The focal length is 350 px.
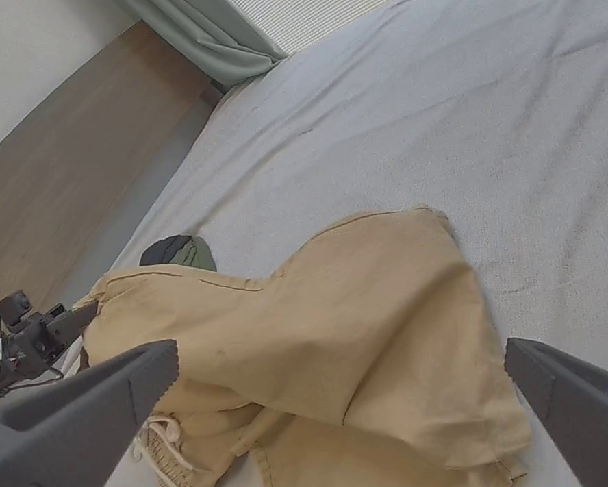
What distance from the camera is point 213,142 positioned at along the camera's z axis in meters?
1.059

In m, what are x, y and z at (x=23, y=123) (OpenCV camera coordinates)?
(-0.863, -0.315, 0.886)

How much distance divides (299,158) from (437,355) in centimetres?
47.9

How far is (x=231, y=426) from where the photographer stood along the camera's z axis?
1.110 feet

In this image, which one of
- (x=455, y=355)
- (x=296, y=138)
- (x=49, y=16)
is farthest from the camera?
(x=49, y=16)

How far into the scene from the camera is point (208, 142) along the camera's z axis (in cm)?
111.2

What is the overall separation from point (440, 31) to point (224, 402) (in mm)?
693

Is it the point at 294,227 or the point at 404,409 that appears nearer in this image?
the point at 404,409

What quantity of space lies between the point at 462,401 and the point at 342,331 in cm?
9.3

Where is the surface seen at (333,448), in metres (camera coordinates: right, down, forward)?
(0.023, 0.180, 0.299)

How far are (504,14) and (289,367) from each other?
0.620m

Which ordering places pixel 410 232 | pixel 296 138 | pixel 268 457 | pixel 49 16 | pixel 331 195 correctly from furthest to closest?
pixel 49 16, pixel 296 138, pixel 331 195, pixel 268 457, pixel 410 232

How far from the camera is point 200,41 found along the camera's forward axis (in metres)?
1.149

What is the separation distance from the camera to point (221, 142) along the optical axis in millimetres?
1010

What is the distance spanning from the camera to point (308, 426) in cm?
32.8

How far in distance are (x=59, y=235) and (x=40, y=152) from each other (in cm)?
25.6

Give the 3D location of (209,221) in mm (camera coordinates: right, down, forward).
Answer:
(-197, -42, 735)

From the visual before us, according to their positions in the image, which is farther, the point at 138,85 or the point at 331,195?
the point at 138,85

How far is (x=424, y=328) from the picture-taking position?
0.245 m

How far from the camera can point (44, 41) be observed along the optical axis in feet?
3.151

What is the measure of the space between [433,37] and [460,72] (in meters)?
0.181

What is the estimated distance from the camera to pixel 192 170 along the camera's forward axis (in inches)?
40.90

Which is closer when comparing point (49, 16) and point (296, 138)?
point (296, 138)
